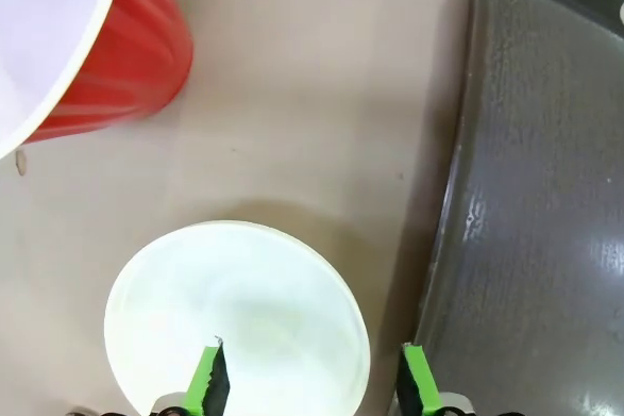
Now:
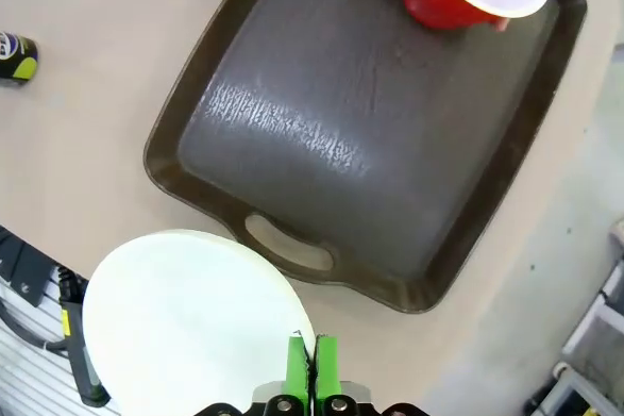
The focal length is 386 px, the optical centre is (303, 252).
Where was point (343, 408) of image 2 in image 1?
on the gripper
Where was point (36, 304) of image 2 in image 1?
out of view
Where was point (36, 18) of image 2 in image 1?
[77, 383]
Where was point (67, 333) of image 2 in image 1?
out of view
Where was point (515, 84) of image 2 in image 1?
out of view
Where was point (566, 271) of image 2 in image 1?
out of view
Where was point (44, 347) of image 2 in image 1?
out of view
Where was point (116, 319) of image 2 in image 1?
out of view
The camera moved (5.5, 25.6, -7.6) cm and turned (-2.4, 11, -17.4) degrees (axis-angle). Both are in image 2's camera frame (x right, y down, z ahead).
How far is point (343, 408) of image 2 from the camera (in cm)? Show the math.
Same point in image 1: it moves with the camera, so can't triangulate
Estimated depth ≈ 10.9 cm
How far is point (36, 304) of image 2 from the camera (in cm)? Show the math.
Same point in image 1: out of view, so can't triangulate
Estimated depth ≈ 48.6 cm
